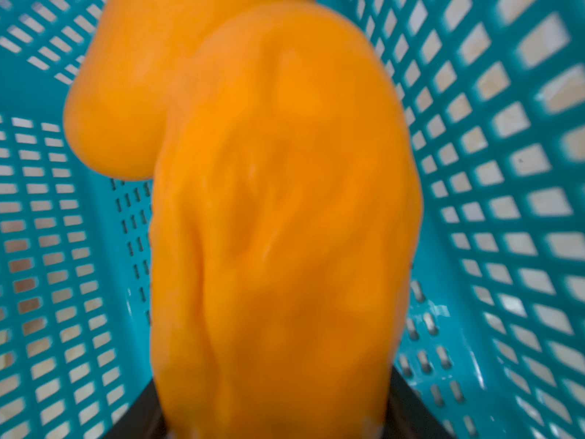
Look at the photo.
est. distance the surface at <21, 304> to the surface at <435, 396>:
0.218 metres.
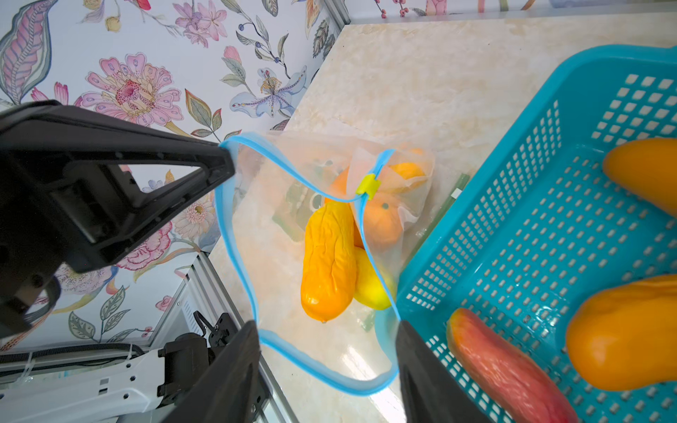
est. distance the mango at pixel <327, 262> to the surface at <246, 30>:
0.517 metres.
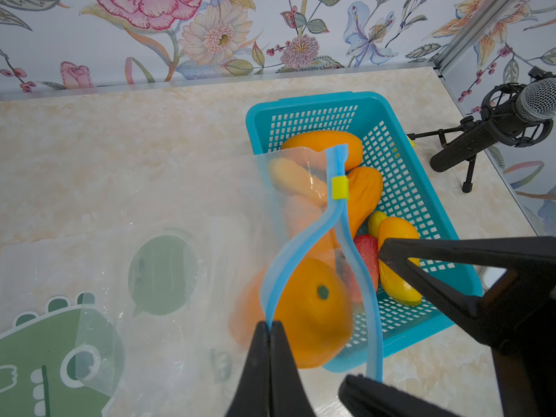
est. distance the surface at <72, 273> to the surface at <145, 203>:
0.130 metres.
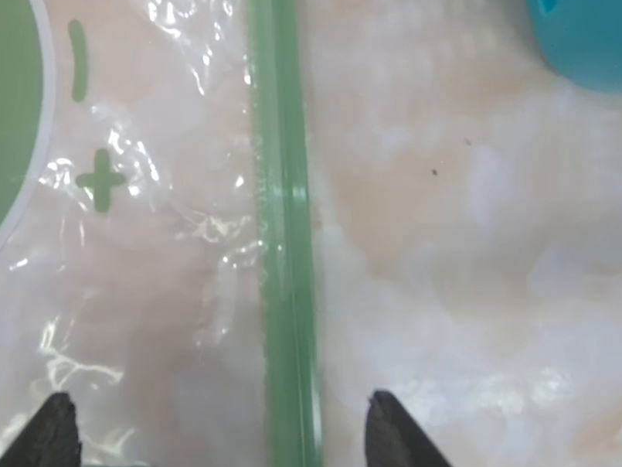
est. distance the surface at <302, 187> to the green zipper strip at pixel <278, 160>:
0.008 metres.
